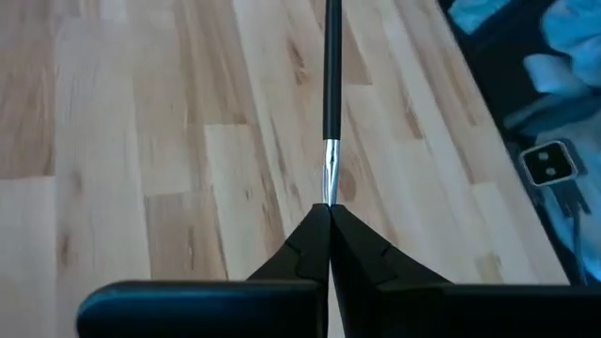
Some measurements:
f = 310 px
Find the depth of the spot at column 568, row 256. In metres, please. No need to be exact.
Approximately 0.34 m.
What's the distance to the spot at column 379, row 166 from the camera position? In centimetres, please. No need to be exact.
Approximately 28 cm.
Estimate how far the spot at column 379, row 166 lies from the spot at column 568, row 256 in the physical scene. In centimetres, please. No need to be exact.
Approximately 26 cm.
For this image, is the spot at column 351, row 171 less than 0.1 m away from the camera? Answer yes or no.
No.
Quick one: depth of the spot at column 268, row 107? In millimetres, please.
Approximately 252 mm.
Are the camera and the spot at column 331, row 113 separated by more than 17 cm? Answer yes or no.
No.
